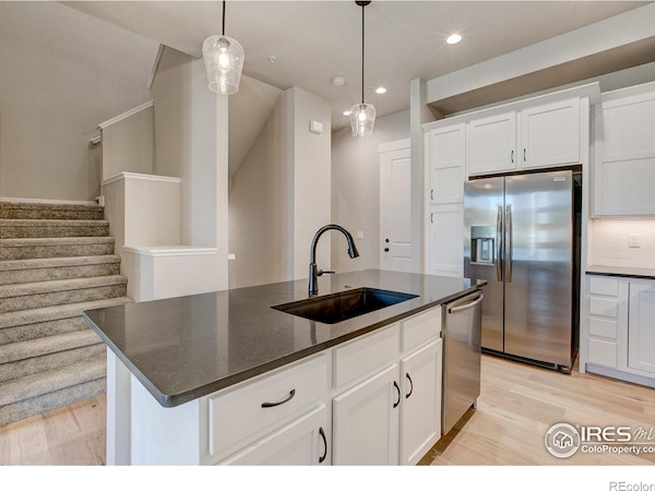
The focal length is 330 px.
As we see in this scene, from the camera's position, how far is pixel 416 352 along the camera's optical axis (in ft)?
5.21

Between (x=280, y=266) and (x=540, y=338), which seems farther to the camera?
(x=280, y=266)

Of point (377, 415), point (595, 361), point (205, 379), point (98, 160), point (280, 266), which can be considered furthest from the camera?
point (98, 160)

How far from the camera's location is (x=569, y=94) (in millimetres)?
2832

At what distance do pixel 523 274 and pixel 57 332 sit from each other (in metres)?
4.03

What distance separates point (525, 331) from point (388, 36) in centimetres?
295

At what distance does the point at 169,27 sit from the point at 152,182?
59.6 inches

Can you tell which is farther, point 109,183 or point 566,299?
point 109,183

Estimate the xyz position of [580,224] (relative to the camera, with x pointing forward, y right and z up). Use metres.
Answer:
(3.01, 2.30, 0.19)

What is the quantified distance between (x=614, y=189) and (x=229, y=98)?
155 inches

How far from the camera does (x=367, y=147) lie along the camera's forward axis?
5.16 metres

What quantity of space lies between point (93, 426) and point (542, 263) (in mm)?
3619

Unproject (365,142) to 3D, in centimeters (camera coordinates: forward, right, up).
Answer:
(520, 59, 161)

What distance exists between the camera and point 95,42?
4992 millimetres

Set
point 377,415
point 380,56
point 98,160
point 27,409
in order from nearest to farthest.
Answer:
point 377,415 → point 27,409 → point 380,56 → point 98,160

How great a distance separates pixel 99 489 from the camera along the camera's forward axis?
990 mm

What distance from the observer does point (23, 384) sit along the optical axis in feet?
7.51

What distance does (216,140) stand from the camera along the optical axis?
3302 millimetres

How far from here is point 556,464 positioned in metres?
1.81

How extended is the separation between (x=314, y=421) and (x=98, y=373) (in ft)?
7.32

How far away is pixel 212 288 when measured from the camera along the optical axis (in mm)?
3346

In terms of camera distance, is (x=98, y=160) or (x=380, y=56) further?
(x=98, y=160)

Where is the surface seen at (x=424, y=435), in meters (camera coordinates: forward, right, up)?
(1.69, 0.49, -0.97)
